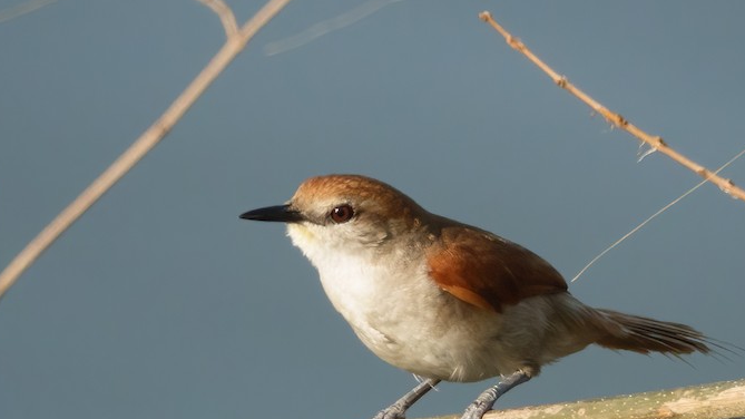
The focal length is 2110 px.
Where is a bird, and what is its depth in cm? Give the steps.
Location: (450, 302)
Edges: (241, 214), (714, 350)
Size in pixels = sqrt((714 - 241)^2 + (350 - 214)^2) = 492 px
Real size ≈ 13.8 cm
Distance from the camera = focal length * real size / size in pixels = 2110 * 13.8 / 492 = 59.2 cm
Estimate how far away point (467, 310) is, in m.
0.585
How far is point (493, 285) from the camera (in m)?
0.585
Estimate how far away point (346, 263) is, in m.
0.593
